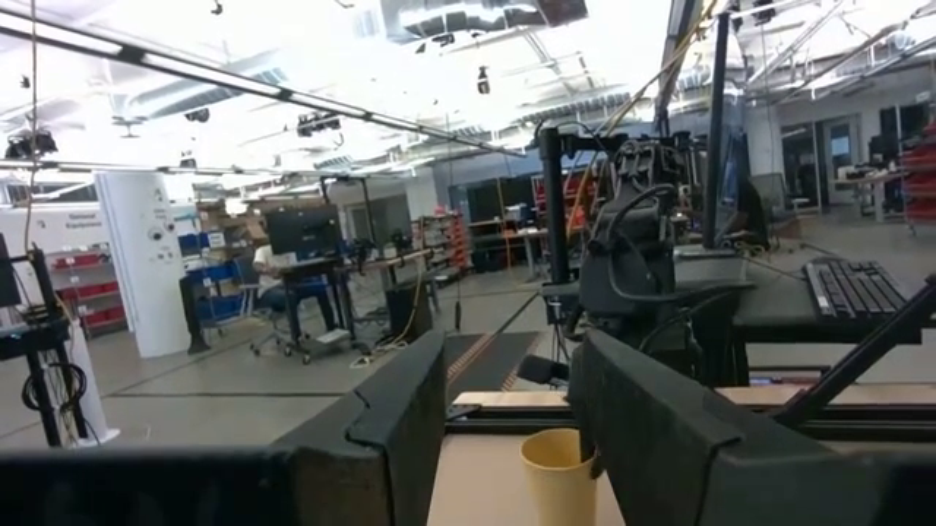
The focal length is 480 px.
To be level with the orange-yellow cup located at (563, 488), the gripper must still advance 26.3 centimeters.
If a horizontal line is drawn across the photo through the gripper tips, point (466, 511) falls below it.
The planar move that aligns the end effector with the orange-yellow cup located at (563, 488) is 7.9 centimeters to the right and 30.5 centimeters down.
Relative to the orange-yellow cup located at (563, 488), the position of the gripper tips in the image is higher.
